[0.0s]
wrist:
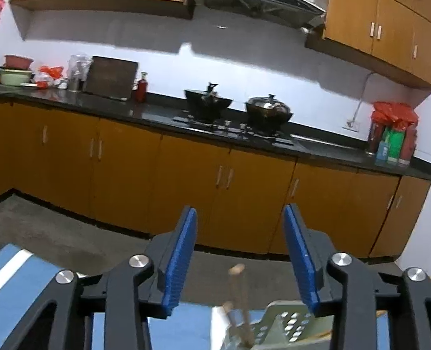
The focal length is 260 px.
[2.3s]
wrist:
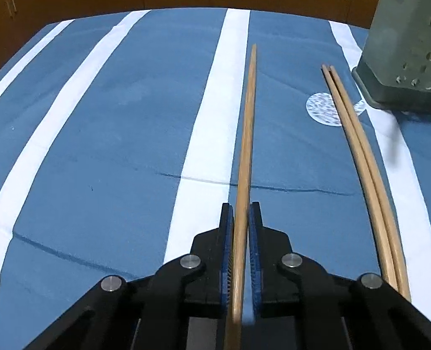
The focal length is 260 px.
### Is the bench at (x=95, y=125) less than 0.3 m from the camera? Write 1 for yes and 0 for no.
1

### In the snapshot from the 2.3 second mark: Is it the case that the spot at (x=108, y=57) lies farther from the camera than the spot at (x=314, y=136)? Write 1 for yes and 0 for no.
1

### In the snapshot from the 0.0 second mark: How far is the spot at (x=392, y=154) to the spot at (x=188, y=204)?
1.60 m

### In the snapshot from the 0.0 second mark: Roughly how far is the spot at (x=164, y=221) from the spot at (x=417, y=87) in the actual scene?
2.27 m

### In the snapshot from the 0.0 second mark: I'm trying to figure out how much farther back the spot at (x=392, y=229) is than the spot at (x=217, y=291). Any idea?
0.26 m

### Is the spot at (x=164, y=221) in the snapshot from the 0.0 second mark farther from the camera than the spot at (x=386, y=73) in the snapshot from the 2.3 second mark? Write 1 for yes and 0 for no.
1

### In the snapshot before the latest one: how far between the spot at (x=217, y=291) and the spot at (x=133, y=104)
1.26 m

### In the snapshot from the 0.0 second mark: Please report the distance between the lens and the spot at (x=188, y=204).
1.46 m

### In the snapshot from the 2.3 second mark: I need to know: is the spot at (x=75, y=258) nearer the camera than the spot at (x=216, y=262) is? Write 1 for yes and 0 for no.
0

